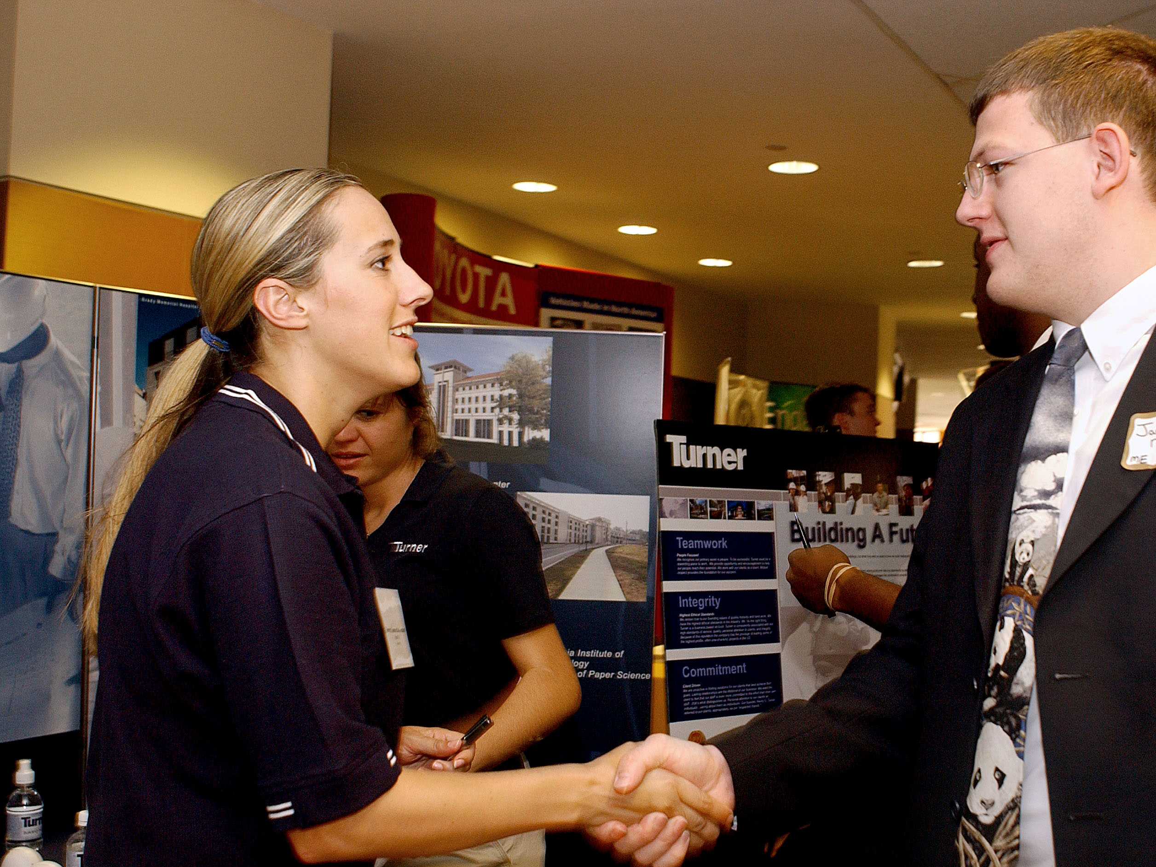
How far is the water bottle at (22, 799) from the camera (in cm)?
241.6
